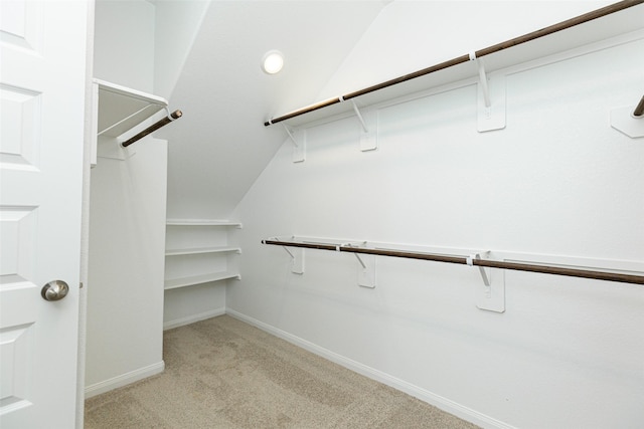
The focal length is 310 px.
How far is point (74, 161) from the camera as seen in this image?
3.33 ft

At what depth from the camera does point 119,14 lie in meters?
2.09

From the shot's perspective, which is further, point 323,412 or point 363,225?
point 363,225

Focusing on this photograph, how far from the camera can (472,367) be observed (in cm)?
164

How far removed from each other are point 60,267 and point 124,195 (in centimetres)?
108

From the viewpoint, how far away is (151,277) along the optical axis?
6.91 feet

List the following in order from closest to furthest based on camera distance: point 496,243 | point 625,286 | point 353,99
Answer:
point 625,286, point 496,243, point 353,99

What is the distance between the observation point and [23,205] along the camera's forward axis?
3.04ft

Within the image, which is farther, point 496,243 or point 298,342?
point 298,342

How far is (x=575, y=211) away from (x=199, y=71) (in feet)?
7.02

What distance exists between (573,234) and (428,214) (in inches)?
26.1

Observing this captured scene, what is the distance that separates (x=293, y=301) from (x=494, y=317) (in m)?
1.51

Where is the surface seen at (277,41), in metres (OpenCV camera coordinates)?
(-0.28, -1.09, 1.97)

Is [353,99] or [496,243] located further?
[353,99]

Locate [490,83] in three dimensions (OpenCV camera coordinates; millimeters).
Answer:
(856, -664, 1590)

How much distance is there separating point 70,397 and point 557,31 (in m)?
2.17

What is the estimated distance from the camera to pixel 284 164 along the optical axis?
268cm

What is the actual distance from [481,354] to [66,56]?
2.13m

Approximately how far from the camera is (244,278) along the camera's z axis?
10.1 feet

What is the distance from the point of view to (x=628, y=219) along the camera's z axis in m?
1.26

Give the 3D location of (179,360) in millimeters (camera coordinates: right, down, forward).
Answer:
(-1030, 1055, 2264)

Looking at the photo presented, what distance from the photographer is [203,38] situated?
5.90ft

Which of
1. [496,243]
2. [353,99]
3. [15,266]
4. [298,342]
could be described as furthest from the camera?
[298,342]
